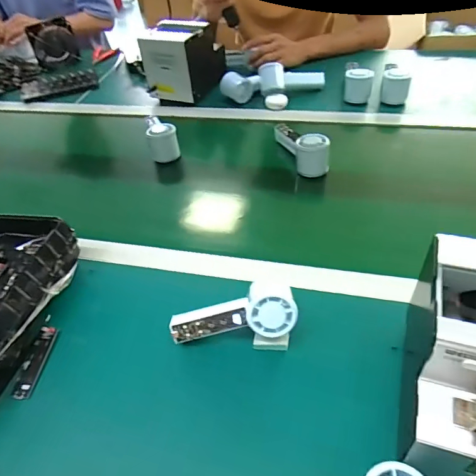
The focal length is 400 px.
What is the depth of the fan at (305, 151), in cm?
75.3
